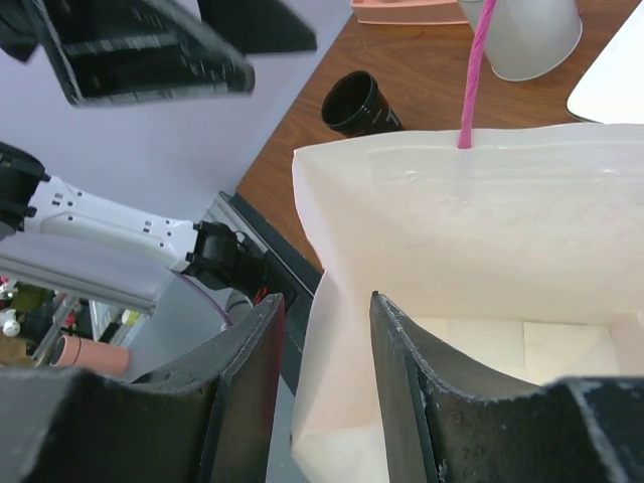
<question>For this image, determine the depth of the surface at (139, 219).</question>
<answer>20.5 in</answer>
<question>If I'm looking through this camera, how far away is the surface at (277, 447)?</question>
<answer>20.4 in</answer>
<question>please estimate depth for the surface at (144, 343)</question>
<answer>33.7 in</answer>
<question>Identify the one closer to the camera: the surface at (24, 243) or the surface at (160, 325).</question>
<answer>The surface at (24, 243)</answer>
<question>Tell me the distance from the camera to the surface at (277, 172).</question>
<answer>30.6 in</answer>
<question>Could you estimate how far the surface at (88, 87) is from the camera?</question>
<answer>6.8 in</answer>
